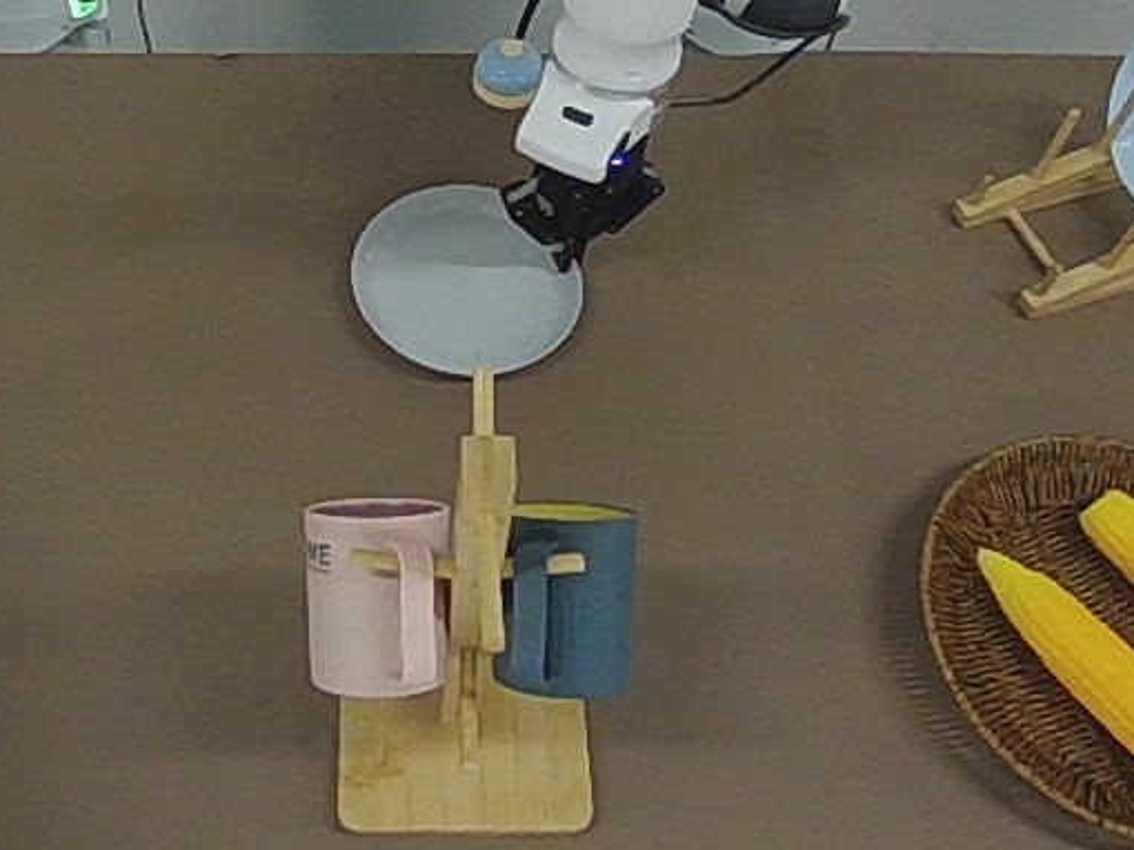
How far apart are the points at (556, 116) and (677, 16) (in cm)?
10.4
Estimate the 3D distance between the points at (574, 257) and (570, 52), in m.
0.230
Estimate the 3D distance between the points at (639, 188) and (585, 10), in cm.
22.1
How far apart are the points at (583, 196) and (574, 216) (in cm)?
2.5
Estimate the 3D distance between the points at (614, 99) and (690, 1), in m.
0.083
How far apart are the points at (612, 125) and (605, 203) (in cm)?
13.4
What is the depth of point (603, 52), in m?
0.889
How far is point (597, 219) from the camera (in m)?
1.052
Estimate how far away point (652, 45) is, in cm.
88.0
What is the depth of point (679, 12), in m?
0.865
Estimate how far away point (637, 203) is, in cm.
105.8
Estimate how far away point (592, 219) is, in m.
1.051
